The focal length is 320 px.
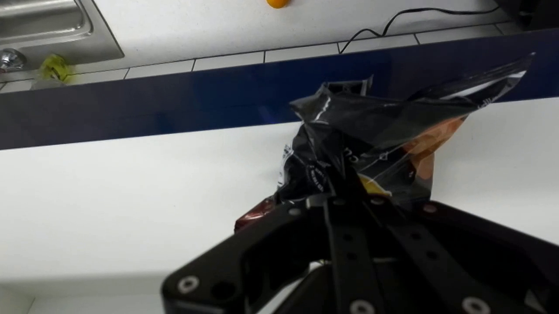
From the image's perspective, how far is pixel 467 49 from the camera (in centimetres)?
23.3

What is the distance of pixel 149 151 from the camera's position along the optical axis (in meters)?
0.231

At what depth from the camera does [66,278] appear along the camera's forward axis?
43.2 centimetres

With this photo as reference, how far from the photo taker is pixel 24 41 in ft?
2.876

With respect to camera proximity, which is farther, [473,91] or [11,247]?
[11,247]

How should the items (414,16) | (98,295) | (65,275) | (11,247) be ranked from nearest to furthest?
(11,247), (65,275), (98,295), (414,16)

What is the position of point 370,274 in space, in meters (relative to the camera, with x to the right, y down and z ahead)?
(0.022, 0.030, 0.079)

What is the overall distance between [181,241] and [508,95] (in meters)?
0.317

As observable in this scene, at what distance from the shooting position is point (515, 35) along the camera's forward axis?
23.7 centimetres

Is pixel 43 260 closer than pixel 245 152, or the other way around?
pixel 245 152

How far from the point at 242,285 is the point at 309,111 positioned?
10.1 cm

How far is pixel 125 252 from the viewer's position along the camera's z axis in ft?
1.201

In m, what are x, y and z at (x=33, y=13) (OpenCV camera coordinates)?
(-0.684, -0.385, 0.878)

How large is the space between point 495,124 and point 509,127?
11 mm

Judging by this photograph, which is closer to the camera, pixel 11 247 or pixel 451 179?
pixel 451 179

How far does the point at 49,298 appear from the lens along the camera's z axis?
1.626 feet

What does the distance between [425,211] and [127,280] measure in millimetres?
442

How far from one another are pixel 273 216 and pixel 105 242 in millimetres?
307

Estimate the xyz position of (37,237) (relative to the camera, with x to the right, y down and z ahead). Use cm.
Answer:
(-26.0, 8.9, 33.8)

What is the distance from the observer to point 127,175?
25.4 cm

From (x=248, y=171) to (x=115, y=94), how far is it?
0.413 feet

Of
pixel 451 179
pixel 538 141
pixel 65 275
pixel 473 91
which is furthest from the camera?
pixel 65 275

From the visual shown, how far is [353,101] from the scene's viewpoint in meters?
0.153
